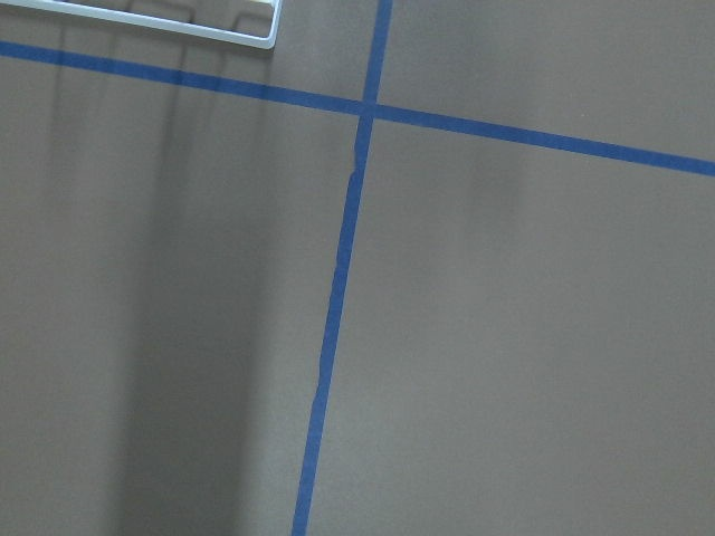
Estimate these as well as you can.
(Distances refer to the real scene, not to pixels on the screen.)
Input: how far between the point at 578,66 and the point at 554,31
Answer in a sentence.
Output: My estimate is 1.1 inches.
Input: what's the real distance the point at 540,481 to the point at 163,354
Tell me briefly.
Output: 11.0 inches or so.
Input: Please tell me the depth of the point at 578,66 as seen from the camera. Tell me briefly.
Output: Somewhere near 14.2 inches.
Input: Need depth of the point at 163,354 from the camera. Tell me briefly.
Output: Estimated at 13.9 inches.
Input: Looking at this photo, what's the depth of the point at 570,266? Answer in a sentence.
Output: It's 14.3 inches away.
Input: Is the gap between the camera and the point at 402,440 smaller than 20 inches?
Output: Yes
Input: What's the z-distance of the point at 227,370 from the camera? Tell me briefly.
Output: Roughly 14.0 inches from the viewpoint.
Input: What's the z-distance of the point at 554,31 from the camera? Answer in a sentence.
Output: It's roughly 14.1 inches from the lens.
